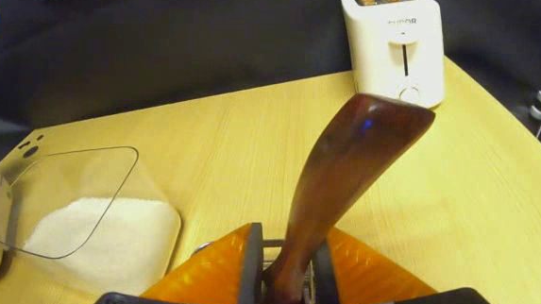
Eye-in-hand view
> Estimate depth: the surface at (x=211, y=298). Report lengths in centimetres. No need to be exact. Number only.
9
> From the viewpoint of this shot, is the surface at (x=154, y=124) under 30 cm away?
no
> How far away from the viewer does the surface at (x=461, y=96) sit in centimetres? No need to be exact. Number only.
36
> How far does the camera sit from the surface at (x=481, y=56) in centimetres? No need to be exact. Number only.
43
